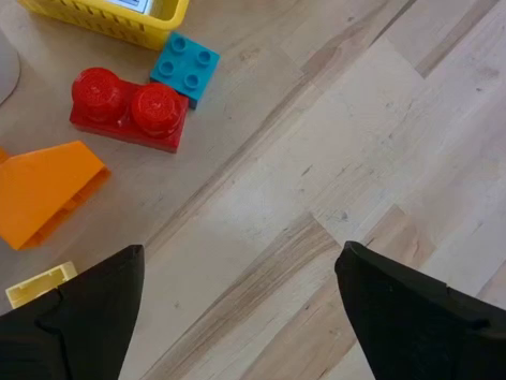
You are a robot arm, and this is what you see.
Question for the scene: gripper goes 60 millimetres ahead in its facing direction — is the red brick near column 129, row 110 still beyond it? Yep
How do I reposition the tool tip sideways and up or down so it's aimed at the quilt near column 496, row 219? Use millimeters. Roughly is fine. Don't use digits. Can't see any quilt
